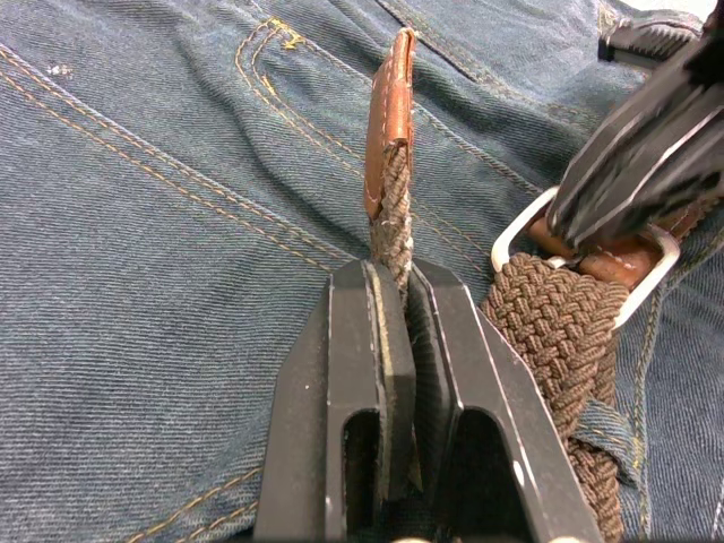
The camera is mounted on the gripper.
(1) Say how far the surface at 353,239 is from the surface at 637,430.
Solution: approx 3.7 in
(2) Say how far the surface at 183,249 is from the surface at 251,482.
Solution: approx 2.6 in
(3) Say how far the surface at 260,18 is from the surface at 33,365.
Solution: approx 6.0 in
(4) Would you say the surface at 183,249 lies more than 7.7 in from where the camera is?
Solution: no
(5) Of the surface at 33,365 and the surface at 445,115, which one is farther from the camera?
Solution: The surface at 445,115 is farther.
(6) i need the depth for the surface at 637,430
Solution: That's 4.6 in.
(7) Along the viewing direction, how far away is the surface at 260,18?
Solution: The surface at 260,18 sits about 7.1 in away.
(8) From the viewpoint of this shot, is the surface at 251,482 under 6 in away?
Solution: yes
